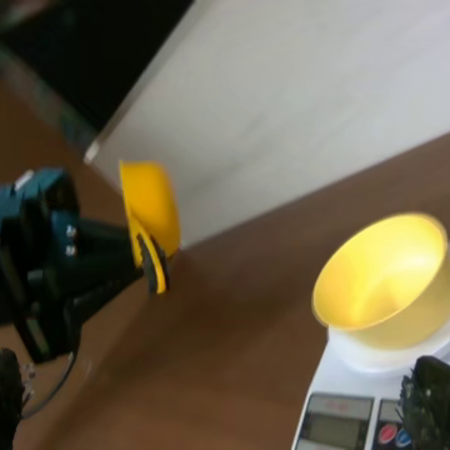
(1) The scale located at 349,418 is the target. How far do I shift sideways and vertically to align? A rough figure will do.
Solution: 102mm to the right and 200mm down
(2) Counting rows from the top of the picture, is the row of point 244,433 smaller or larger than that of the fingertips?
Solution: larger
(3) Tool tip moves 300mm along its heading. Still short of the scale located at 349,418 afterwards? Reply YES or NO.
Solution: NO
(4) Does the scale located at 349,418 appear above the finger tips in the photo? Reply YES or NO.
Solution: NO
